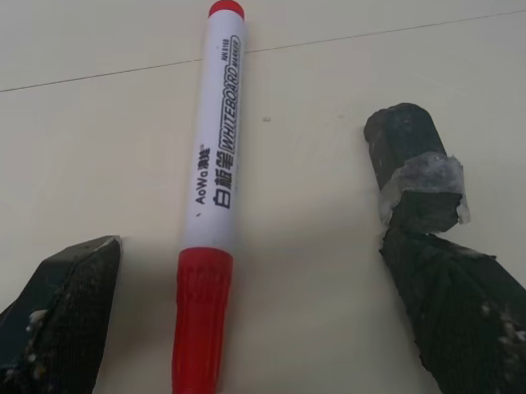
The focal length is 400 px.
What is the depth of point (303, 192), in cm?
11.3
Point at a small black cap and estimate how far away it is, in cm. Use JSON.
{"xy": [415, 167], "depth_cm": 9.5}
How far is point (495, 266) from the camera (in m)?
0.071
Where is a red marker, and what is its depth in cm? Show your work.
Pixel: (210, 197)
Edges: (189, 197), (234, 201)
Size in pixels = √((234 − 189)² + (201 − 197)²) = 45 px
Physical size ≈ 1.2 cm
Depth = focal length × physical size / size in pixels = 400 × 1.2 / 45 = 10.7 cm
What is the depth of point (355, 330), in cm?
9.4
